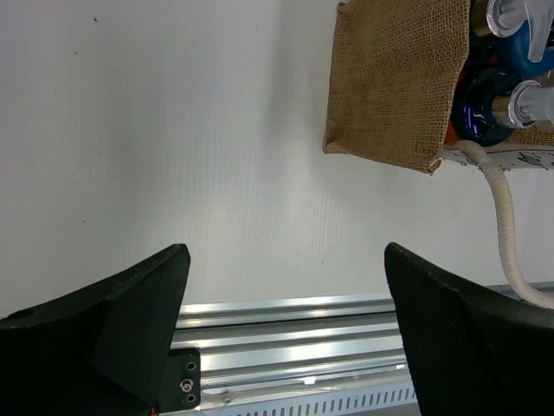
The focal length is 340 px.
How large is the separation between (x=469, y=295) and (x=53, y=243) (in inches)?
13.18

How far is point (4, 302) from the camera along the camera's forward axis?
1.000 feet

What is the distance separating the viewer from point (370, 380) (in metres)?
0.433

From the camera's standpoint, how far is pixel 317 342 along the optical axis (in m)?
0.401

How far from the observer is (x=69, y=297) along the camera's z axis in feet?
0.292

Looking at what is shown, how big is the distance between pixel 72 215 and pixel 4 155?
0.069 meters

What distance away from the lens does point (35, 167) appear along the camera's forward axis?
28.5cm

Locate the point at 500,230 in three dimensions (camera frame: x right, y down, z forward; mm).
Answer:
(139, 14, 212)

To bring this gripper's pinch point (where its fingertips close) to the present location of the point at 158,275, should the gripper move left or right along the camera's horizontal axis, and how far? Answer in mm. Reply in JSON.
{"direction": "left", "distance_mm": 43}

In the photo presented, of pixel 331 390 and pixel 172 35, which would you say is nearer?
pixel 172 35

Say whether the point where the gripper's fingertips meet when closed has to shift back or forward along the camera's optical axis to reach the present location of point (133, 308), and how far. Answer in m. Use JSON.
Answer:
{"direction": "back", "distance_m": 0.051}

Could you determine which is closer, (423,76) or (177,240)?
(423,76)

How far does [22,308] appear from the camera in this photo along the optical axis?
31.0cm

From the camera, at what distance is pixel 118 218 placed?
1.024 ft

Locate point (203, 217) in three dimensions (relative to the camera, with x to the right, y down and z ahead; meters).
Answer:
(-0.076, 0.009, 0.332)

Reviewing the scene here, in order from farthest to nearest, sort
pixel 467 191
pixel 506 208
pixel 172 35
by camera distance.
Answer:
pixel 467 191
pixel 172 35
pixel 506 208

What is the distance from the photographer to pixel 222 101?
0.311 m

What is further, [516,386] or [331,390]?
[331,390]

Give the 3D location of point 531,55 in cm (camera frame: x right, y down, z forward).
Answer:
(13.0, -7.9, 17.3)

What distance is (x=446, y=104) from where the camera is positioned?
190mm

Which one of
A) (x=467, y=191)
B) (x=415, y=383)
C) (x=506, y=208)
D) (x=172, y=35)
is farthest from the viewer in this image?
(x=467, y=191)

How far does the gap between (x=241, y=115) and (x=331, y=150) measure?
9.3 centimetres

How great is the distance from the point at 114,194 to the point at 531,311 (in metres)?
0.313

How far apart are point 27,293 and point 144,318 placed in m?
0.282

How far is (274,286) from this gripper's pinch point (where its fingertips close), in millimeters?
230

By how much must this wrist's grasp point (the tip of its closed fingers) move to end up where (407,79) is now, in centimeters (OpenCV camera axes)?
(8.5, -10.7, 8.0)

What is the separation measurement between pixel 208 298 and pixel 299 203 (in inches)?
5.42
